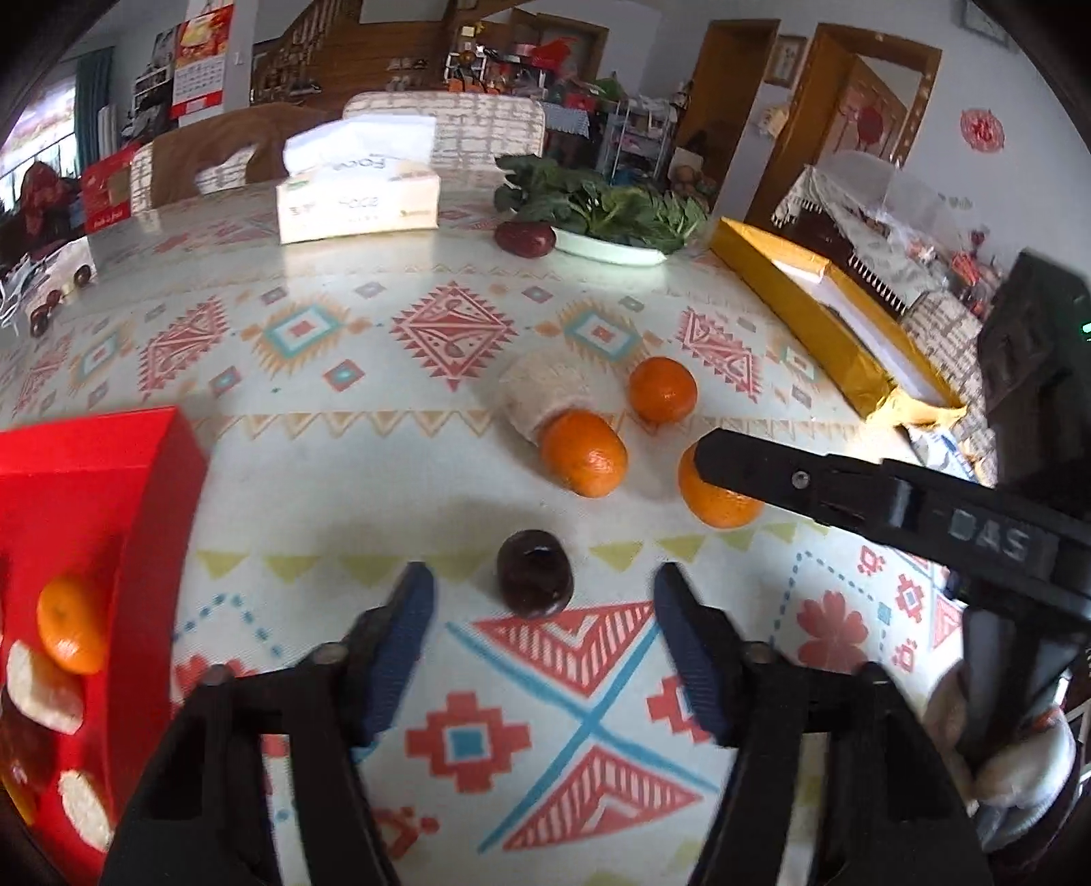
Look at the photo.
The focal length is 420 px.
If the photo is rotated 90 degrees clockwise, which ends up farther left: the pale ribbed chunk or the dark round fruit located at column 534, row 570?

The dark round fruit

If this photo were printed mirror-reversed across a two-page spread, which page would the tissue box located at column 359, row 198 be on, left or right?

Right

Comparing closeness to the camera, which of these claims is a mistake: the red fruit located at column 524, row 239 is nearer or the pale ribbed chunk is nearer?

The red fruit is nearer

